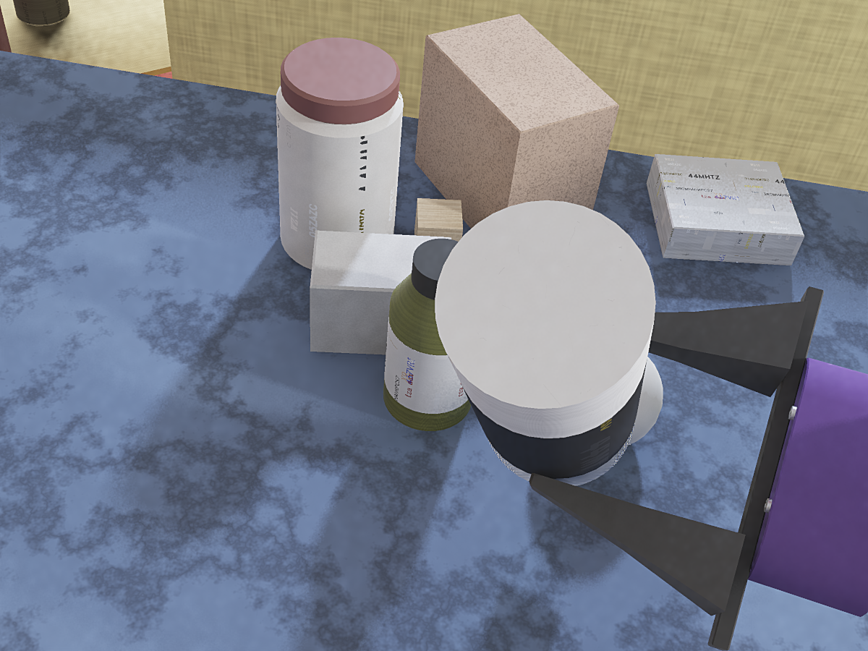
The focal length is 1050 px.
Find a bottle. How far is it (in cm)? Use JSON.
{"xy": [549, 335], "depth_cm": 28.2}
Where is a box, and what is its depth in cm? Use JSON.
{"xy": [509, 120], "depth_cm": 58.4}
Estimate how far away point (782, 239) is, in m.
0.65
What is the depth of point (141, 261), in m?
0.62
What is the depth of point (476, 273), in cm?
29.0
